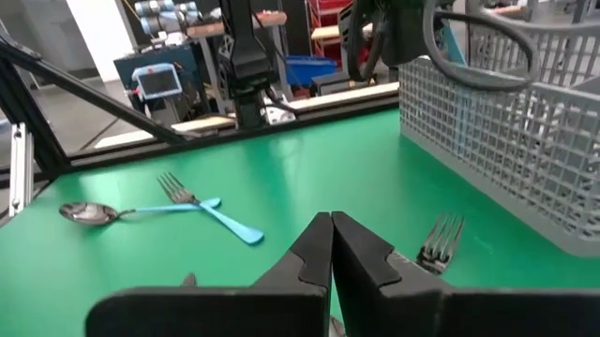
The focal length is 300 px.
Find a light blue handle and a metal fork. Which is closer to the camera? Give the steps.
Light blue handle: at (247, 233), depth: about 32.8 cm
Metal fork: at (436, 253), depth: about 26.8 cm
Compare the depths: 26.8 < 32.8
Closer: metal fork
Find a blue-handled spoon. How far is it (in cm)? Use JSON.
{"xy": [86, 213], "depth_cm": 36.8}
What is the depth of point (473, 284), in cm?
23.9
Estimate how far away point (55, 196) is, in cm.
46.7
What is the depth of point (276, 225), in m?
0.339
